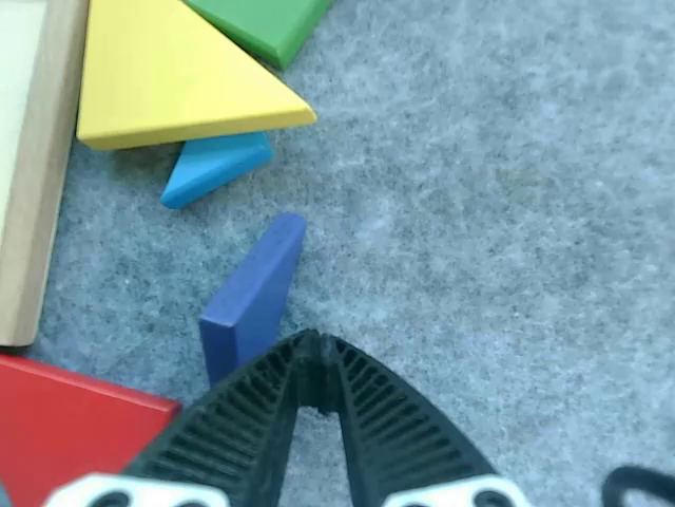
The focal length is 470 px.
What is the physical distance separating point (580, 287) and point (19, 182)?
165 millimetres

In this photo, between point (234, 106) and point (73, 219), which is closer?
point (234, 106)

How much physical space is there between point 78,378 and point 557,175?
14.9cm

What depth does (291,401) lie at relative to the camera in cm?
10.7

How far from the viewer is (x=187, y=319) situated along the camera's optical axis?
141 millimetres

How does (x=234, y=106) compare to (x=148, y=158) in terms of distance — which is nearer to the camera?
(x=234, y=106)

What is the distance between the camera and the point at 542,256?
5.52 inches

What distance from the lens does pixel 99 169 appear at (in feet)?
0.489

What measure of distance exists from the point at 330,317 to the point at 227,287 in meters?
0.034

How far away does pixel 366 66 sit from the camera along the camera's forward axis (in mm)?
149

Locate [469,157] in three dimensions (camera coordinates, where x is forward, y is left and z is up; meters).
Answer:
(0.143, -0.036, 0.029)

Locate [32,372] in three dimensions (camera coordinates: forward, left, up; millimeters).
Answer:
(129, 86, -32)

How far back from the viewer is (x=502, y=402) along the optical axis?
0.447 ft

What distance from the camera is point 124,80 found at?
137 mm

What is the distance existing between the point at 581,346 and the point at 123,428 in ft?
0.422

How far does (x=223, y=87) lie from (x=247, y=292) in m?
0.056

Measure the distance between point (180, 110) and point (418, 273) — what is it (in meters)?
0.081

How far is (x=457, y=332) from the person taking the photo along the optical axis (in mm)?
139

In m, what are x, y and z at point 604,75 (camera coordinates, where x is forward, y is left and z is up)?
(0.145, -0.078, 0.054)

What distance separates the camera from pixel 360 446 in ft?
0.289
